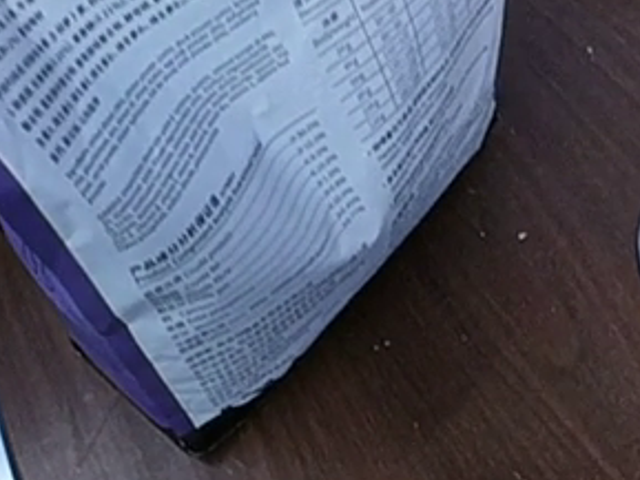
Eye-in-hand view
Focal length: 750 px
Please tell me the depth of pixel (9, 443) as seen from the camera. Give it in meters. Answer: Close to 0.353 meters.
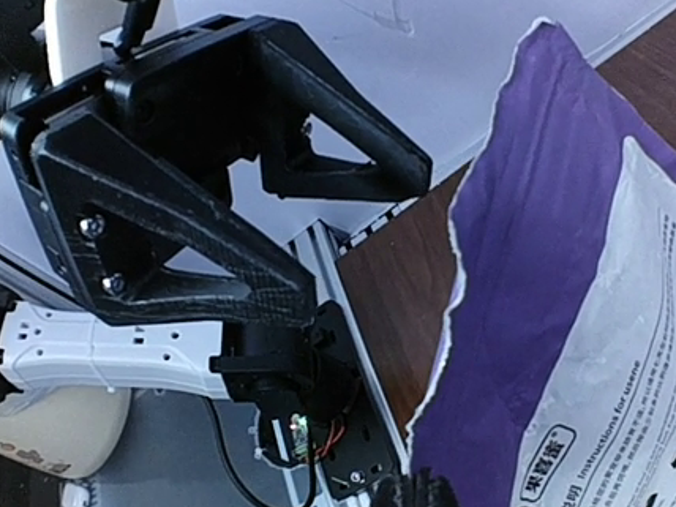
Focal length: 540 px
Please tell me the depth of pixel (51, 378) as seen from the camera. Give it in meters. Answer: Close to 0.384 meters.
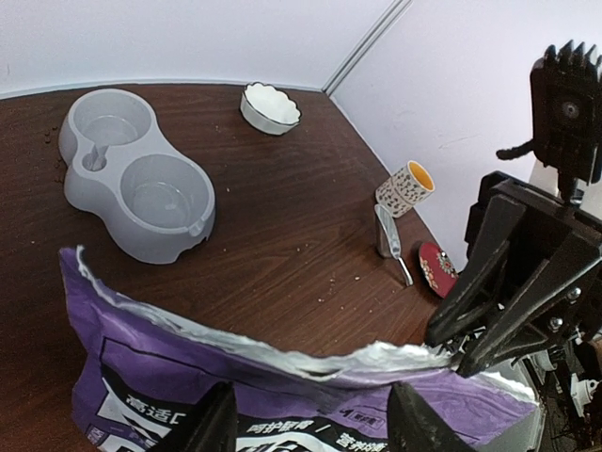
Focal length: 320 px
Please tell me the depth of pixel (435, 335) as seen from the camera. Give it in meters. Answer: Close to 0.114 meters.
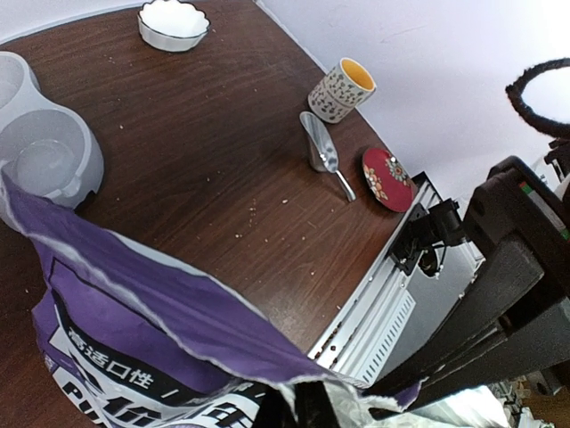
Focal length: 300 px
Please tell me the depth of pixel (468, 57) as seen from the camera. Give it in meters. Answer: Close to 0.512 meters.
